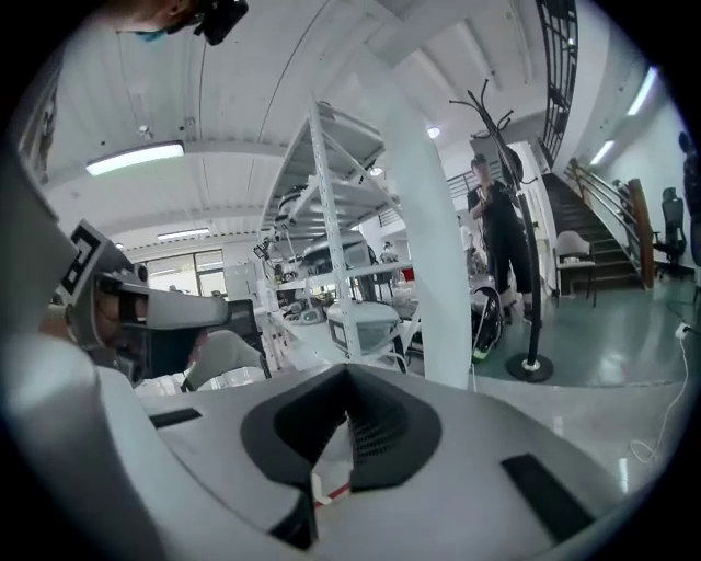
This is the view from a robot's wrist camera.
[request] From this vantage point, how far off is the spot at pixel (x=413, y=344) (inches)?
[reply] The depth is 43.7 inches.
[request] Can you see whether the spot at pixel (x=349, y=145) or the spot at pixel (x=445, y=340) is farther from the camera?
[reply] The spot at pixel (x=349, y=145) is the farther one.
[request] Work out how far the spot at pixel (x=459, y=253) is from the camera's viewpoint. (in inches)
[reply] Around 28.9 inches.
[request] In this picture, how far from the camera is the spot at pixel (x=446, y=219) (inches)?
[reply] Roughly 26.6 inches.
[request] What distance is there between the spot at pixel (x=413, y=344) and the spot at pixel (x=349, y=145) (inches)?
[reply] Straight line: 55.6 inches.
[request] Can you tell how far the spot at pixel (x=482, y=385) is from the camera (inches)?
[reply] Somewhere near 26.2 inches.
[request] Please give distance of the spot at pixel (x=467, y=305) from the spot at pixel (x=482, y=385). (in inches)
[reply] About 18.4 inches.
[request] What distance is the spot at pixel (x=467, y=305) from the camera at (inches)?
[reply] Depth: 29.4 inches.
